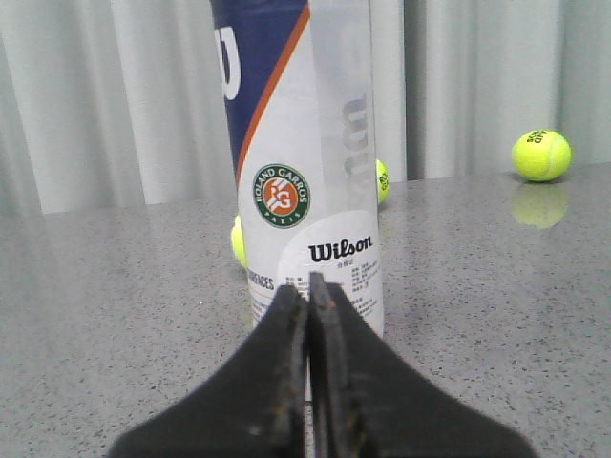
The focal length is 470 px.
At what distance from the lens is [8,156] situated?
64.7cm

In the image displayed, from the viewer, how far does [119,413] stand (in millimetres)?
253

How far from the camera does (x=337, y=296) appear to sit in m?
0.11

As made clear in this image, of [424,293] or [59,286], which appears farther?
[59,286]

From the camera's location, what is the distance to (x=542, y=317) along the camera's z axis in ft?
1.00

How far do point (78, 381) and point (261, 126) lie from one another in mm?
199

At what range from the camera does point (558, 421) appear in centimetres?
22.1

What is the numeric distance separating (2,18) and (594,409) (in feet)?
2.28

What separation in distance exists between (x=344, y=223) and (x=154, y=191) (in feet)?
1.62

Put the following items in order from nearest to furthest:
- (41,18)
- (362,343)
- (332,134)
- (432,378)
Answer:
(362,343)
(332,134)
(432,378)
(41,18)

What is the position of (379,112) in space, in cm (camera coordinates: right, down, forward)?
(10.1, -13.2, 64.6)

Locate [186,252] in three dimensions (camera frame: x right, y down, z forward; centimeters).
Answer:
(-12.0, 4.5, 47.1)

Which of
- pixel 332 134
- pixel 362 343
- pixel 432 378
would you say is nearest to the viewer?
pixel 362 343

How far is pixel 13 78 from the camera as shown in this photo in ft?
1.94

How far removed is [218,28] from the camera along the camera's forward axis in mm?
203

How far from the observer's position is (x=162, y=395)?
0.864 feet

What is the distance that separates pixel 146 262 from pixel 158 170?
0.23 m

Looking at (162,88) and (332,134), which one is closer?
(332,134)

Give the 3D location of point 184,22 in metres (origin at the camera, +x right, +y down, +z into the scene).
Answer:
(-0.157, -0.240, 0.609)

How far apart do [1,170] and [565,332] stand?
701mm

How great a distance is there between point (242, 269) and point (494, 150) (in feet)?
1.48

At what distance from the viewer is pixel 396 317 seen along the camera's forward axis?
0.32 metres

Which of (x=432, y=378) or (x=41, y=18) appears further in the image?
(x=41, y=18)
